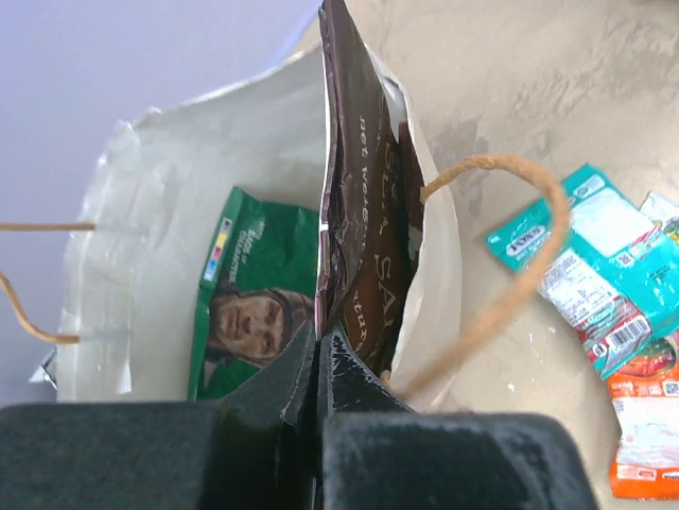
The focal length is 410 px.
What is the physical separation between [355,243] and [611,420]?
15.16 inches

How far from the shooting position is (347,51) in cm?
14.3

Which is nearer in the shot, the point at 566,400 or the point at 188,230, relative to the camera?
the point at 188,230

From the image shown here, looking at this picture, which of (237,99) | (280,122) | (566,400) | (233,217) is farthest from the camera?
(566,400)

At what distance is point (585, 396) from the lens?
40.1 cm

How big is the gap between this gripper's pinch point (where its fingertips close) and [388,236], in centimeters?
5.2

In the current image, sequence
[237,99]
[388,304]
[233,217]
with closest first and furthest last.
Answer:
[388,304] → [237,99] → [233,217]

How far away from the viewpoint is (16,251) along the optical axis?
1.534ft

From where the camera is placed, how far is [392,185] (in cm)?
17.9

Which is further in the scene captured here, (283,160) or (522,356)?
(522,356)

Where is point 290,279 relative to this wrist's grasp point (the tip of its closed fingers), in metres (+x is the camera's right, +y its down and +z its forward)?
(-0.047, -0.003, 0.270)

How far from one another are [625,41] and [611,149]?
0.405 ft

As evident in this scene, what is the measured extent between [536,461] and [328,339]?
0.094m

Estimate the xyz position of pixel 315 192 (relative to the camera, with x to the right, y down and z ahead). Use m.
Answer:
(-0.029, -0.066, 0.413)

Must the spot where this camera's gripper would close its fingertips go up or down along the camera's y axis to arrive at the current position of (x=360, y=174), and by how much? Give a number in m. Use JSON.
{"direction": "up", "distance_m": 0.056}

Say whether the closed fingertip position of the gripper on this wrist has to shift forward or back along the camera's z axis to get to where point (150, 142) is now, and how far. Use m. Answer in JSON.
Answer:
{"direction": "forward", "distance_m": 0.122}

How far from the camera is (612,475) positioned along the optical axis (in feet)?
1.202

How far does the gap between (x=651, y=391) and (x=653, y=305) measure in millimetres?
74

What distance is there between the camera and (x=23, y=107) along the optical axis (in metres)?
0.386

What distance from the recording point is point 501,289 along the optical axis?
17.33 inches

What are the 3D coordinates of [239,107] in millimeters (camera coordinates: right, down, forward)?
(-68, -97, 264)

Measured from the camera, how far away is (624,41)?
44.4 centimetres

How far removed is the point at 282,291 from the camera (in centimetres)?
40.9

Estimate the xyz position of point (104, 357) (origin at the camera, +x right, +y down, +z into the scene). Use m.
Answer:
(-0.164, 0.067, 0.279)

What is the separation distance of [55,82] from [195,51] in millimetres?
153

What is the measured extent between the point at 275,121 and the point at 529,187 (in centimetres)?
29.8

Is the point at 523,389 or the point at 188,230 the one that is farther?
the point at 523,389
